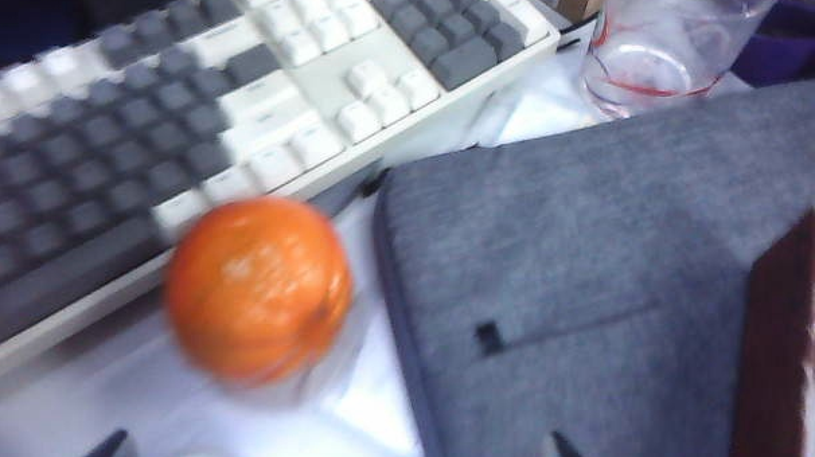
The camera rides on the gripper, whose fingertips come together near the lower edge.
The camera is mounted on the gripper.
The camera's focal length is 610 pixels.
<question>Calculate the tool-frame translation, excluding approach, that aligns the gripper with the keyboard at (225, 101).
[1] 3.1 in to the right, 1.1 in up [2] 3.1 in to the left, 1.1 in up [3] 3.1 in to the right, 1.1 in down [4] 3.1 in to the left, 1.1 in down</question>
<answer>4</answer>
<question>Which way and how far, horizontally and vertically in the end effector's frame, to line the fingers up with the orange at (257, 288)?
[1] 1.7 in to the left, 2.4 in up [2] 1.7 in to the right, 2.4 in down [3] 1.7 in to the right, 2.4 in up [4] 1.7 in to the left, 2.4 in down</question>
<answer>4</answer>
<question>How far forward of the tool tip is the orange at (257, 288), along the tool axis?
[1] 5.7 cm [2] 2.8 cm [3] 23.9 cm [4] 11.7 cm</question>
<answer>4</answer>
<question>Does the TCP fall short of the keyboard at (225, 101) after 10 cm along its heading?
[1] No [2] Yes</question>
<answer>2</answer>
